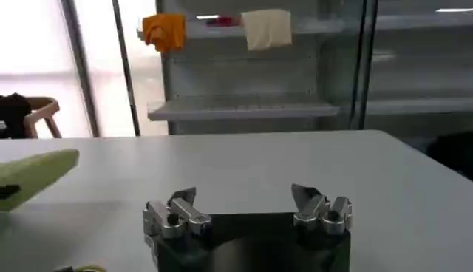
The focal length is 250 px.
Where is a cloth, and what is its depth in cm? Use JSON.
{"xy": [267, 23], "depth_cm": 101.6}
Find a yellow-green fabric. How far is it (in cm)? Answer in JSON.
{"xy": [33, 172], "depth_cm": 27.3}
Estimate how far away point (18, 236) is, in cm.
28.4
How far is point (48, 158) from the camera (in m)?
0.291
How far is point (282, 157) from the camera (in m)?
0.471
